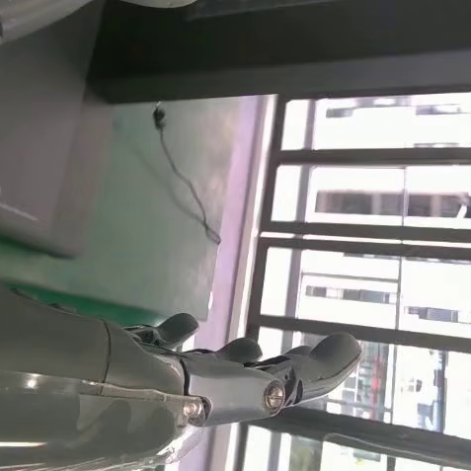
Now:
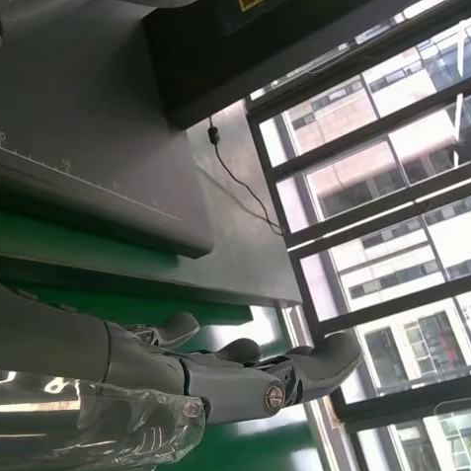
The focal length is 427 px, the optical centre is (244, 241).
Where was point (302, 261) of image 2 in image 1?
[271, 250]
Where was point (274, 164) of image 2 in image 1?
[284, 147]
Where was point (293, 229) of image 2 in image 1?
[275, 217]
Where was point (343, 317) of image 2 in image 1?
[285, 319]
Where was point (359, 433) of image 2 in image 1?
[251, 427]
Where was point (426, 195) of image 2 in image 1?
[416, 240]
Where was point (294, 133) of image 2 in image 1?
[323, 123]
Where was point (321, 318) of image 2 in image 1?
[263, 311]
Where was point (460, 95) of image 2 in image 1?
out of view
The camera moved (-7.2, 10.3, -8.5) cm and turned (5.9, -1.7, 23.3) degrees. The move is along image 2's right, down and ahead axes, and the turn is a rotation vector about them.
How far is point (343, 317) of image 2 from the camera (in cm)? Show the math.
Match in image 1: (285, 319)
Lens distortion: small
With the camera's turn undone = (285, 319) rotated by (-5.9, 1.7, -23.3) degrees = (336, 339)
Parallax in y = 339 - 317 = 22 px
Pixels from centre = 339 - 241 = 98 px
Depth = (focal length * move down - pixels from centre * move ahead) / parallax = (427 * 10.3 - 98 * (-8.5)) / 22 = (4398.1 - (-833)) / 22 = 5231.1 / 22 = 237.8 cm
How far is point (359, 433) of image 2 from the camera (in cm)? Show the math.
Match in image 1: (251, 427)
Lens distortion: small
With the camera's turn undone = (251, 427) rotated by (-5.9, 1.7, -23.3) degrees = (350, 460)
Parallax in y = 460 - 433 = 27 px
Pixels from centre = 460 - 241 = 219 px
Depth = (focal length * move down - pixels from centre * move ahead) / parallax = (427 * 10.3 - 219 * (-8.5)) / 27 = (4398.1 - (-1861.5)) / 27 = 6259.6 / 27 = 231.8 cm
